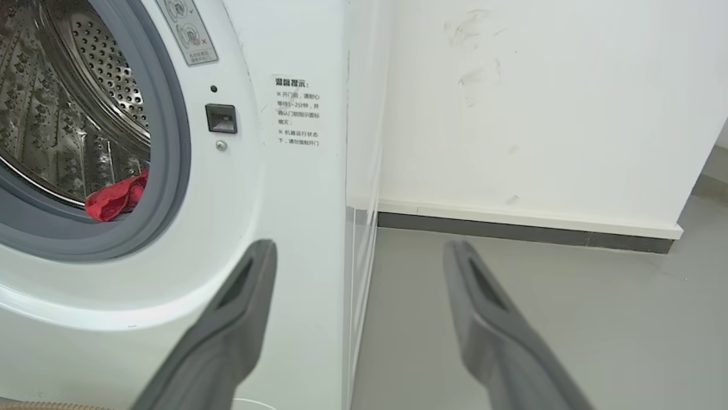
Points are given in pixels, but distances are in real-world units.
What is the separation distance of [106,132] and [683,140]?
3.608 feet

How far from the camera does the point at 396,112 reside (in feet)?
2.948

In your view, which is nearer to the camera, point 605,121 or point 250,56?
point 250,56

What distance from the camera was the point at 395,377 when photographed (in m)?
0.684

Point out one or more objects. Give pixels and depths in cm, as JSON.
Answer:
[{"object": "scuffed white wall", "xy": [536, 52], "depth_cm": 81.5}, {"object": "dark baseboard", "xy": [528, 230], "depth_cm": 99.7}]

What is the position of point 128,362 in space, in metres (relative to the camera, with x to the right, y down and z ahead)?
(-0.277, 0.185, 0.478)

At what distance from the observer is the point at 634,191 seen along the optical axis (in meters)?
0.919

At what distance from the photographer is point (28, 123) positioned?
625 mm

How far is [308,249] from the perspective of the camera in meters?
0.359

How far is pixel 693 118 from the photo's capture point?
835 millimetres

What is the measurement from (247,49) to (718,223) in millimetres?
1310

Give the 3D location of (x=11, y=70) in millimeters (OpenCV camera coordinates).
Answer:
(-528, -203, 618)

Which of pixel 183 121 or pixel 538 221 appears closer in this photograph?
pixel 183 121

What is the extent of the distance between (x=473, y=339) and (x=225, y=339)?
0.166 ft

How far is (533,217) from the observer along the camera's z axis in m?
0.972

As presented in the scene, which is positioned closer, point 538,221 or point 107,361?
point 107,361

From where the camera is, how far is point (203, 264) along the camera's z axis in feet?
1.340

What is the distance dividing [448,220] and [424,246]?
87 millimetres
